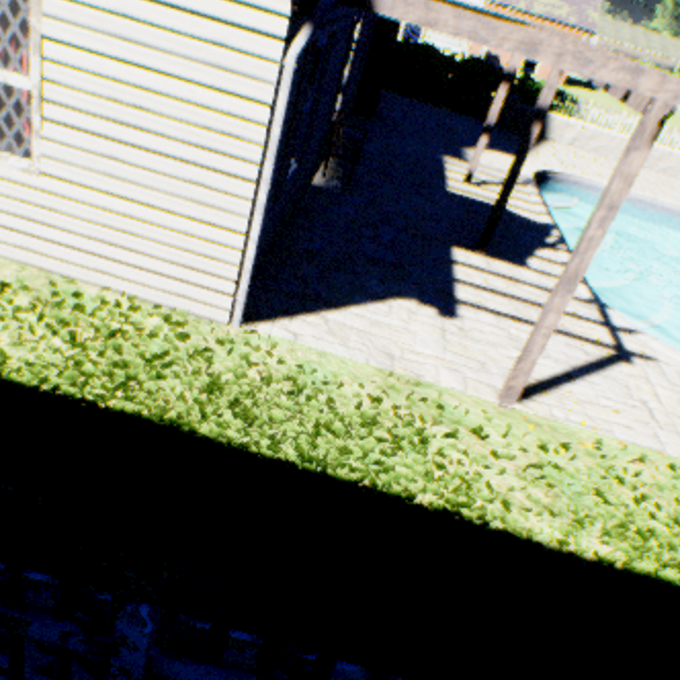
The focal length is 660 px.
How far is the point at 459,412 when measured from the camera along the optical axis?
6859mm

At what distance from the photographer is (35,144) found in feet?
21.1

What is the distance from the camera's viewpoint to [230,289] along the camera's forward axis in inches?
270

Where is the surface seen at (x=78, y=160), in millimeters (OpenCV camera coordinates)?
(-2524, -1672, 6456)

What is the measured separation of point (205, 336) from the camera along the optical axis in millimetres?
6737

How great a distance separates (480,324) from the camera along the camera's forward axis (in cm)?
900

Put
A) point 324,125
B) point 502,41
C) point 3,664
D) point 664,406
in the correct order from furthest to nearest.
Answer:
point 324,125, point 664,406, point 502,41, point 3,664

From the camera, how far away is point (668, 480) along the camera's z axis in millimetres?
6924

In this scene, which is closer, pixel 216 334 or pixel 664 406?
pixel 216 334

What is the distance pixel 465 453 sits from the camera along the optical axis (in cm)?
605

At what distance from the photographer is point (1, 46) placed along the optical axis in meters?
6.46

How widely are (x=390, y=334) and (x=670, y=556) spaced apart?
374 centimetres

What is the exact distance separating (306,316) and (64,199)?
2.84 meters

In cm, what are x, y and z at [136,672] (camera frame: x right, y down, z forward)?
(-78, 127, 228)

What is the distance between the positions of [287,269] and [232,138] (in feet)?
9.09

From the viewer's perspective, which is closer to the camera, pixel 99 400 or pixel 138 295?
pixel 99 400

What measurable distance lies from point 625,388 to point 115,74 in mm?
6725

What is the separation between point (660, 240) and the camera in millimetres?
21252

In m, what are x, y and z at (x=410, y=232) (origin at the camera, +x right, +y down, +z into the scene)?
(1.15, -1.73, 11.67)

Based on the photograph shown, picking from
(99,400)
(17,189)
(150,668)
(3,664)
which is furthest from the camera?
(17,189)

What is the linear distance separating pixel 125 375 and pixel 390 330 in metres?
3.49

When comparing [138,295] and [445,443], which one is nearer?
[445,443]

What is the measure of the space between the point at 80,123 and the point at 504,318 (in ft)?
19.3
